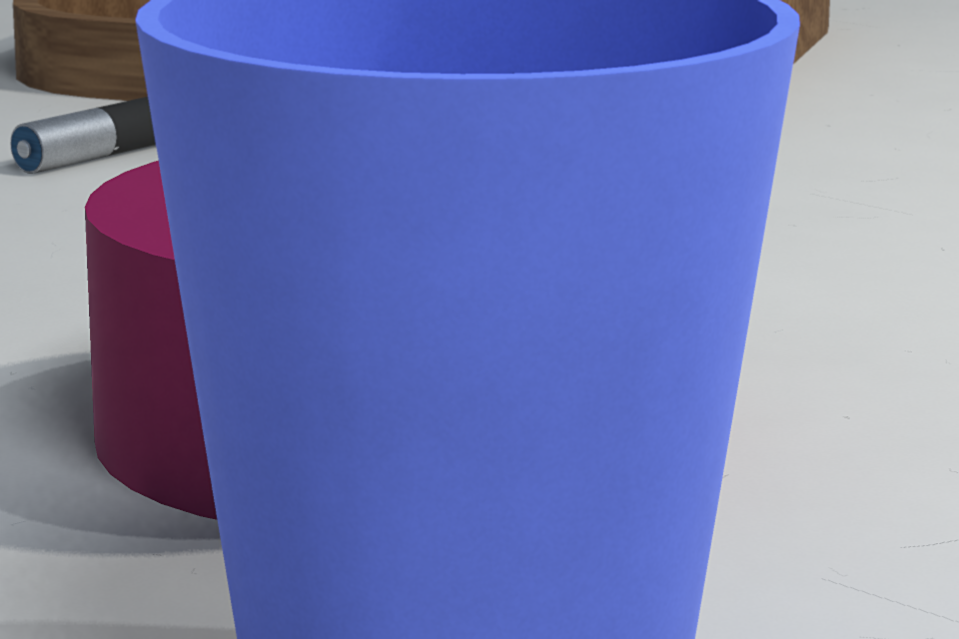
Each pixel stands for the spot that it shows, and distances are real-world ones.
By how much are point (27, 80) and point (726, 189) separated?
533 millimetres

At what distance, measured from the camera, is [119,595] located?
1.431ft

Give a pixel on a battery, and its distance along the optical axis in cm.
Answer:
[82,136], 72.7 cm

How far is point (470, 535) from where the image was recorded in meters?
0.340

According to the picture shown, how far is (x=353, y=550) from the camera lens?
1.129 ft

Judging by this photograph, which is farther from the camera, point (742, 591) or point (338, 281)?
point (742, 591)

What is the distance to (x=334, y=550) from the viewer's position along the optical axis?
13.60 inches

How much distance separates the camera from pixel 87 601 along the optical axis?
0.434 m

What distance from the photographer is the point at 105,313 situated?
482mm

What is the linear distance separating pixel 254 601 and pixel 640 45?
10.3cm

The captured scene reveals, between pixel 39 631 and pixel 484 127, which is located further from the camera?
pixel 39 631

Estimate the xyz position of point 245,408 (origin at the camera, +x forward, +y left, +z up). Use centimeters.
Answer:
(34.7, 3.2, -1.2)

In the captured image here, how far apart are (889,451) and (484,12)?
0.153 meters

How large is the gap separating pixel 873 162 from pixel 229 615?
14.22 inches

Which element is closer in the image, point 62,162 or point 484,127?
point 484,127

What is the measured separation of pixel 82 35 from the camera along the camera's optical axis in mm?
814

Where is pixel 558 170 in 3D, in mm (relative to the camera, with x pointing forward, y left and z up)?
(320, -10, 19)

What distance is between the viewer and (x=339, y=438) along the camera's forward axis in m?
0.338
